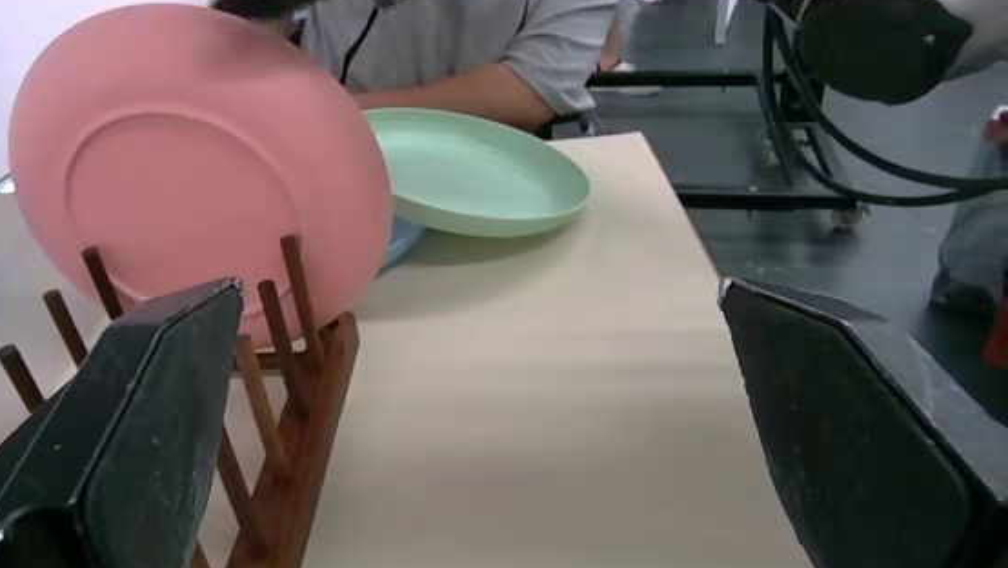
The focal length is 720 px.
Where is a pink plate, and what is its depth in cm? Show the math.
Pixel: (181, 139)
Endpoints: (13, 110), (389, 224)
Size in pixels = √((389 − 13)² + (224 − 110)²) = 393 px
Real size ≈ 19.1 cm
Depth = focal length × real size / size in pixels = 720 × 19.1 / 393 = 35.0 cm
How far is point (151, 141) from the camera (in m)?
0.334
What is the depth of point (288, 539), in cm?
29.9
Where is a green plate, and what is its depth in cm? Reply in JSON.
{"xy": [468, 175], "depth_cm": 58.9}
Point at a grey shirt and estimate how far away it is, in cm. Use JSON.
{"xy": [537, 11], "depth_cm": 92.1}
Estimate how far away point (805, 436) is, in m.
0.082
